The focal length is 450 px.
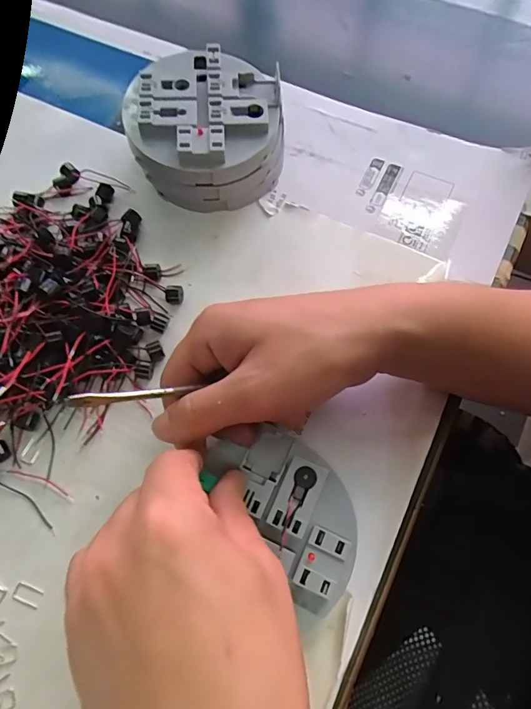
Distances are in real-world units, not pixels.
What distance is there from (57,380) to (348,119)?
0.286 meters

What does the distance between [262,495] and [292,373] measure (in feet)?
0.260

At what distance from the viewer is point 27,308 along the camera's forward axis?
0.887 feet

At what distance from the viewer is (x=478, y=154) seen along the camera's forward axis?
0.333 m

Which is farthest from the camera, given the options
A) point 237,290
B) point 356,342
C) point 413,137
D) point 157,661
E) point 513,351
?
point 413,137

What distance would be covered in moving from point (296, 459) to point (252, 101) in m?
0.230

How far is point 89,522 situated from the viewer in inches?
10.19

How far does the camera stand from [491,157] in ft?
1.087

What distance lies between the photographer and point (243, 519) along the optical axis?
0.206m

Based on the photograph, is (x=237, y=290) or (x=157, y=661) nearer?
(x=157, y=661)

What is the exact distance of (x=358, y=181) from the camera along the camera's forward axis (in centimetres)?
33.3

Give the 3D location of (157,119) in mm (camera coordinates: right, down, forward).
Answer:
(-69, -150, 288)

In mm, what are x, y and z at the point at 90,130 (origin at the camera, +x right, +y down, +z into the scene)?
(-141, -180, 364)

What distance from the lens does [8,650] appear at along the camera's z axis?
240 millimetres

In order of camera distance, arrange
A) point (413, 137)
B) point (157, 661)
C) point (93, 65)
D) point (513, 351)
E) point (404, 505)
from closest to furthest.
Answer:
point (157, 661) < point (513, 351) < point (404, 505) < point (413, 137) < point (93, 65)

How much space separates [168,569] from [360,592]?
0.139m

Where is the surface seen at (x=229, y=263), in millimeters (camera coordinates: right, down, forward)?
(-25, -63, 311)

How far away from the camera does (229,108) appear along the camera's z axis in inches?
11.58

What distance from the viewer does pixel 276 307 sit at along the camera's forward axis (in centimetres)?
22.4

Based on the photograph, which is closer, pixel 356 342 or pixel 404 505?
pixel 356 342

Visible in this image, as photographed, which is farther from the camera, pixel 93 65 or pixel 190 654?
pixel 93 65

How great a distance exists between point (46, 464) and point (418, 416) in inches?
8.86

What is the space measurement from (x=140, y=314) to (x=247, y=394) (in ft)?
0.399
